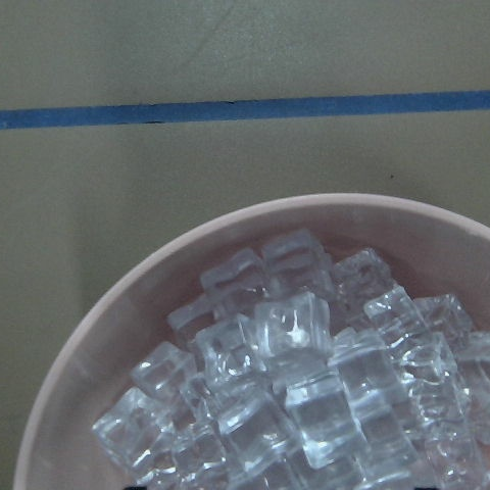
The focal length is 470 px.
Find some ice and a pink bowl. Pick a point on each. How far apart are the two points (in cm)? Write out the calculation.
Ice: pixel (235, 283), depth ≈ 18.7 cm
Pink bowl: pixel (439, 252), depth ≈ 16.8 cm
Difference across the image ≈ 7.4 cm
Depth difference = 18.7 - 16.8 = 1.9 cm
Distance = √(difference across the image² + depth difference²) = √(7.4² + 1.9²) = 7.6 cm
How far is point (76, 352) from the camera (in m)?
0.148
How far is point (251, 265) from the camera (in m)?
0.186
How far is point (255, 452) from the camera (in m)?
0.183
